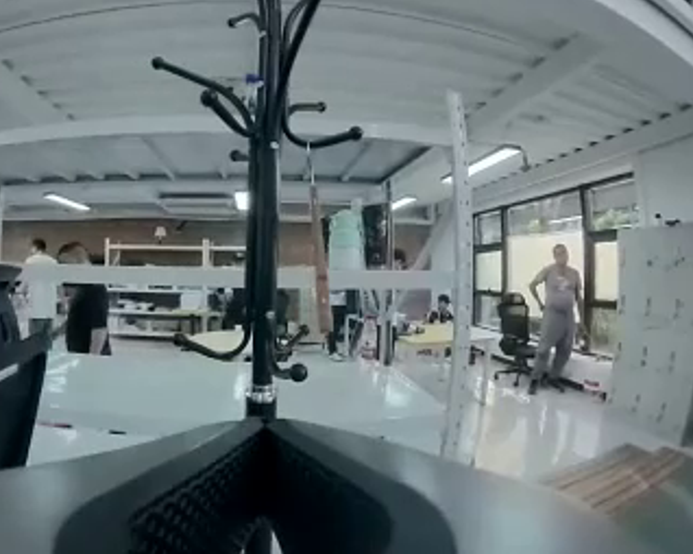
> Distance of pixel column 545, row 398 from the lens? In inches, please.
around 134.4in
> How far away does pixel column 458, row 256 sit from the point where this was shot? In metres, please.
around 0.941m
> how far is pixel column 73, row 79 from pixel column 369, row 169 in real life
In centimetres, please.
around 228.9cm
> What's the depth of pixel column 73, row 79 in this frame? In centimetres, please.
around 162.9cm
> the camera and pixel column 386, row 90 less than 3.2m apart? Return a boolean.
true
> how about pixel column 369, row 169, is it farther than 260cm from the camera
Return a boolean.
false
